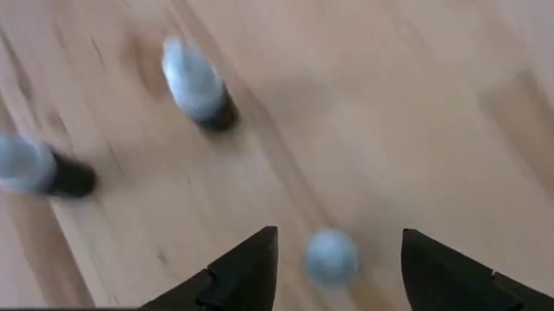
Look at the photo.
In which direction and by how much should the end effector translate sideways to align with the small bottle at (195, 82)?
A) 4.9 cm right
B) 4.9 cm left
B
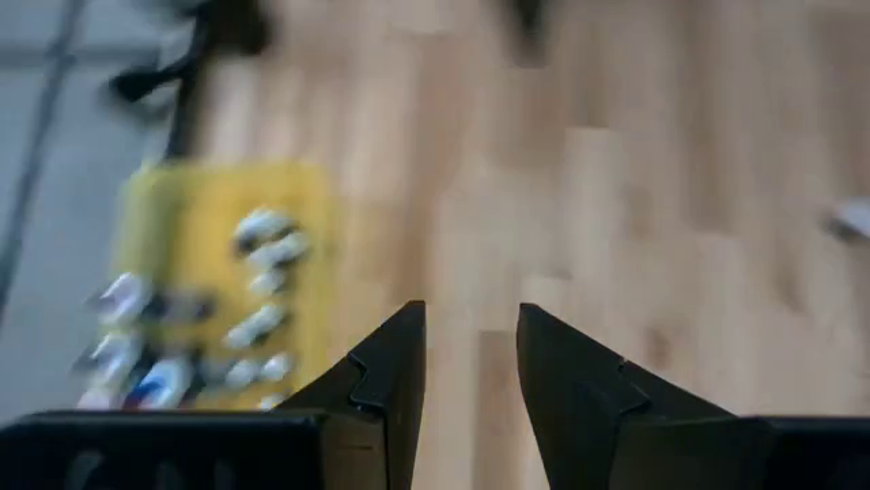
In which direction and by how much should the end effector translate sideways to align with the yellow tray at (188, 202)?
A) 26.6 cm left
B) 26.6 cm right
A
